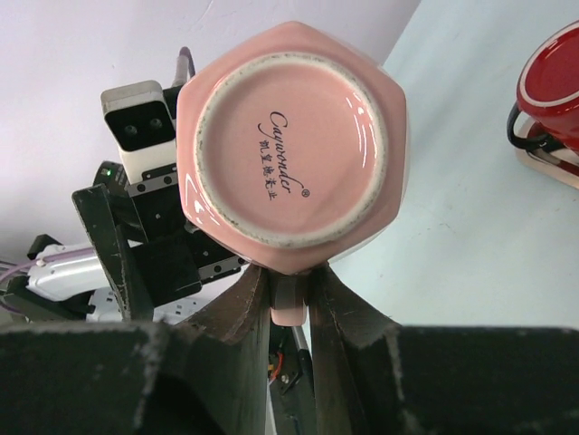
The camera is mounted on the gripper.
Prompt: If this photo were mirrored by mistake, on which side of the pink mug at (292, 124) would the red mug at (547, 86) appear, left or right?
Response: left

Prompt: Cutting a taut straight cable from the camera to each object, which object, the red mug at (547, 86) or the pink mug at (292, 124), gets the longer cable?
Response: the red mug

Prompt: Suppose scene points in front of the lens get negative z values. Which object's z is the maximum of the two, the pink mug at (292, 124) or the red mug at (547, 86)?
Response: the pink mug

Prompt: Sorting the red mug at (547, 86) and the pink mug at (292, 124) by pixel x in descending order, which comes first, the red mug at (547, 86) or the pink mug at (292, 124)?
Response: the red mug

